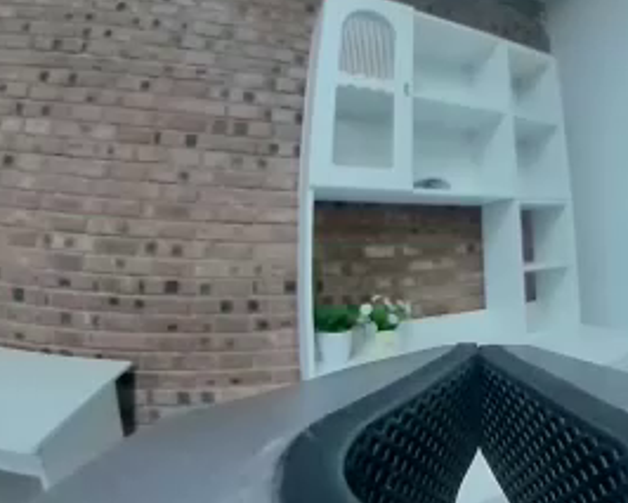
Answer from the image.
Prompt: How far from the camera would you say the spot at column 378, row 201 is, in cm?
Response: Maybe 127.1 cm.

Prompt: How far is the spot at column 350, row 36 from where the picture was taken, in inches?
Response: The depth is 39.3 in.

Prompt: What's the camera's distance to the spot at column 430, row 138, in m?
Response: 1.295 m from the camera.

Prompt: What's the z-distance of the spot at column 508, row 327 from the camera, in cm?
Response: Approximately 117.3 cm.

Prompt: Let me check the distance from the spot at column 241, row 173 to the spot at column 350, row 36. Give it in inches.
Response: ~23.0 in

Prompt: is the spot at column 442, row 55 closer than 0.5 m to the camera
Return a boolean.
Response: False

